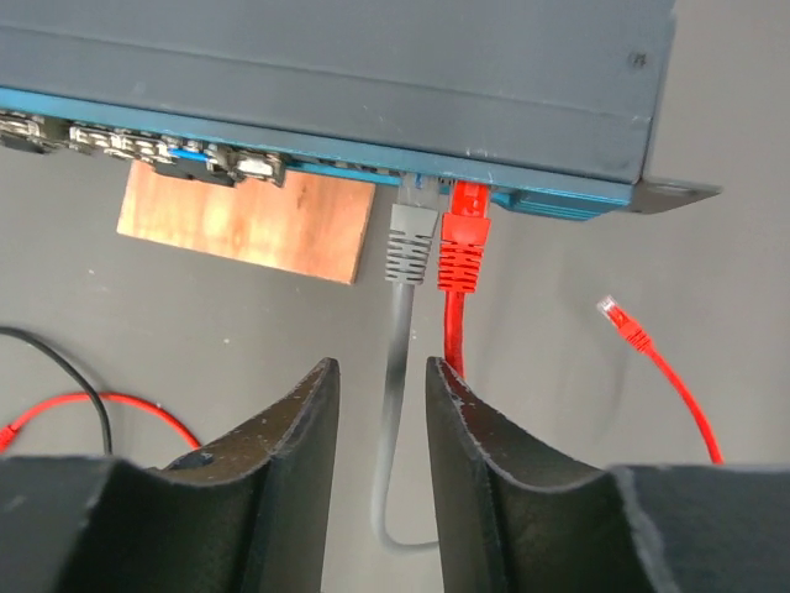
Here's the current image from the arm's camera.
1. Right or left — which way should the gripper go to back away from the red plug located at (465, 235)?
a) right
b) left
b)
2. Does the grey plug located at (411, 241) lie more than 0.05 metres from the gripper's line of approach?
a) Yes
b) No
b)
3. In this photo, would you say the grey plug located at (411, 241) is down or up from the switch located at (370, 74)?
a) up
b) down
b)
